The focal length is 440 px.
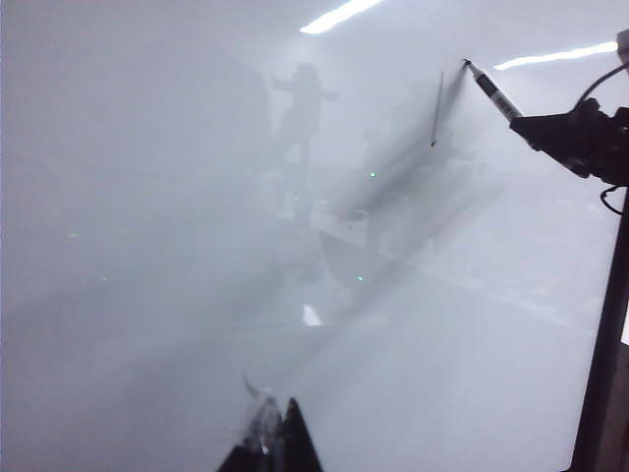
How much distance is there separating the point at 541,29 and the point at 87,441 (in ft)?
2.064

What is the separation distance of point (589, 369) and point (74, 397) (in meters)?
0.688

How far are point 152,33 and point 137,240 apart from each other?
0.525 ft

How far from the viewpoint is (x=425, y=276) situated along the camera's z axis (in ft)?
1.716

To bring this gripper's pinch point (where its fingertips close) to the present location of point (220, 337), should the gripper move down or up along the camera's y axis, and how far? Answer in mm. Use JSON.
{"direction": "down", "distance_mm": 57}

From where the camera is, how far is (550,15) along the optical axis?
520 millimetres

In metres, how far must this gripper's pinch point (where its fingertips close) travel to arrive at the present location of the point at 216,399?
0.367

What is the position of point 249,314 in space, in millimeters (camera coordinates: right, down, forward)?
(-71, 74, 428)

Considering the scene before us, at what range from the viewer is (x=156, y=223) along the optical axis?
0.374m

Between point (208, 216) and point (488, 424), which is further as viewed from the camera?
point (488, 424)

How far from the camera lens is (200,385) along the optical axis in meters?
0.421

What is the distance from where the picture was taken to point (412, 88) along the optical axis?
0.455 metres

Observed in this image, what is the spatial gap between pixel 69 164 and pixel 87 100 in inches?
1.92

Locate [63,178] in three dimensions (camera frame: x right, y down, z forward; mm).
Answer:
(-192, -43, 332)

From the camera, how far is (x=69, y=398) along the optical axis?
14.66 inches

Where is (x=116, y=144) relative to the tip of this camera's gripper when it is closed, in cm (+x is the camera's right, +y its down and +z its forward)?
(-14.8, -10.9, 24.7)

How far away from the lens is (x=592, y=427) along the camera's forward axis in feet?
2.285

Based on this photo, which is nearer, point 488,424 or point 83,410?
point 83,410

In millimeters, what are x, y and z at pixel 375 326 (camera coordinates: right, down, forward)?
(60, 101, 501)

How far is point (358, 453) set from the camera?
521 mm

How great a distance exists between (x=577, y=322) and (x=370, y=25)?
0.515 metres

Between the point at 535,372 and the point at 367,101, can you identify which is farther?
the point at 535,372

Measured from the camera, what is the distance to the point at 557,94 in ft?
1.814

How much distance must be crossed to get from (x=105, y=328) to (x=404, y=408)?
1.146ft

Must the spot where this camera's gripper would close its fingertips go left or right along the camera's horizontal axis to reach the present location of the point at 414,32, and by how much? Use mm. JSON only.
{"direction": "right", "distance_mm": 99}
